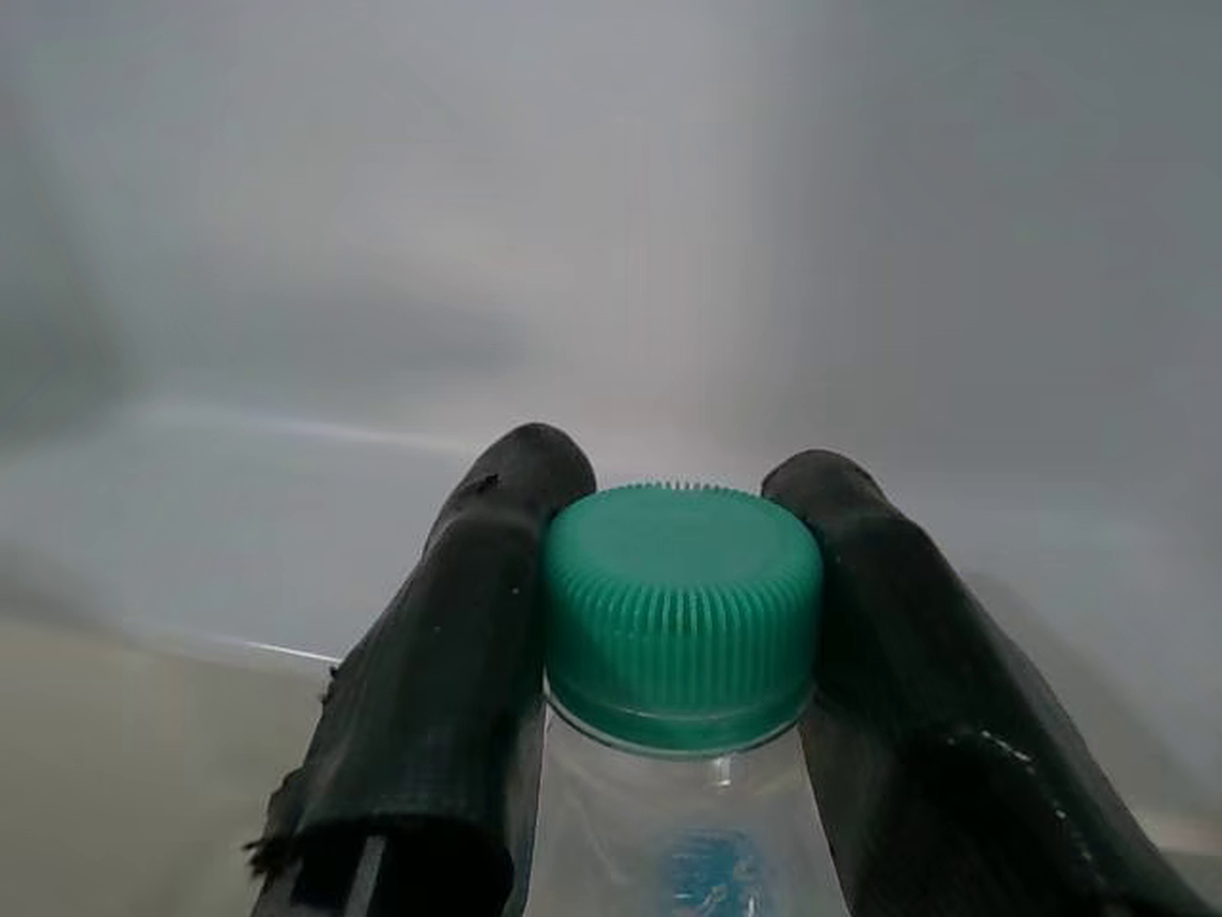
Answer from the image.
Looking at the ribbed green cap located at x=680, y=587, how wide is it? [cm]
2.5
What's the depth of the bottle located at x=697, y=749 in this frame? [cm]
7.4
